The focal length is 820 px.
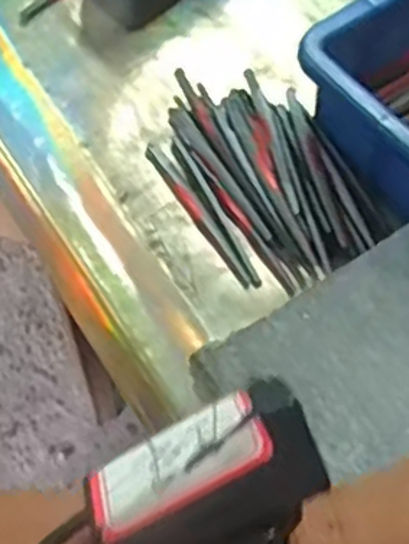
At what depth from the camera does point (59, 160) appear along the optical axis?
47.6 centimetres

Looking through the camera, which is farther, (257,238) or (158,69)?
(158,69)

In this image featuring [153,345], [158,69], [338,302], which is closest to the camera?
[338,302]

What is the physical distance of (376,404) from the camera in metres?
0.369

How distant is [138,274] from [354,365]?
135 mm

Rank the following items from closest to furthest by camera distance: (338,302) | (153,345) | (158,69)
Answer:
(338,302)
(153,345)
(158,69)

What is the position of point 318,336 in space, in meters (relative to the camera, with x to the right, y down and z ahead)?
(0.051, 0.029, 0.381)

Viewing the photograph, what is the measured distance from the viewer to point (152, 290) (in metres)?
0.448

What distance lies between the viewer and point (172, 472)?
239 millimetres

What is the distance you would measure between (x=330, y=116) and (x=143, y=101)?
111mm

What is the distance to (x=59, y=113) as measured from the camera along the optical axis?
0.489 metres

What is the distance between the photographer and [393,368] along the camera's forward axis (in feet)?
1.234

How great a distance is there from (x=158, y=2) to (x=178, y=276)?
0.187 m

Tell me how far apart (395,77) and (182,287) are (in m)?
0.177

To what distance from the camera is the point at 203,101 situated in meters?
0.484

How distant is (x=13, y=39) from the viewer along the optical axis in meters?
0.507

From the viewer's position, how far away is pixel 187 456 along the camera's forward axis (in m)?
0.241

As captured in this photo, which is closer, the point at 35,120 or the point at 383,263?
the point at 383,263

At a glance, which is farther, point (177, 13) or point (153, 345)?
point (177, 13)

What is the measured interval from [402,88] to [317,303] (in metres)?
0.158

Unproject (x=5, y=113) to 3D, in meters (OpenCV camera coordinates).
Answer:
(-0.124, -0.099, 0.499)

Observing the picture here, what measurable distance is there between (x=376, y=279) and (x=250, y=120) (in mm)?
131

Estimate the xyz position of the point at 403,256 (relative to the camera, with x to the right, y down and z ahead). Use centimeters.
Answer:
(9.4, -0.8, 39.7)
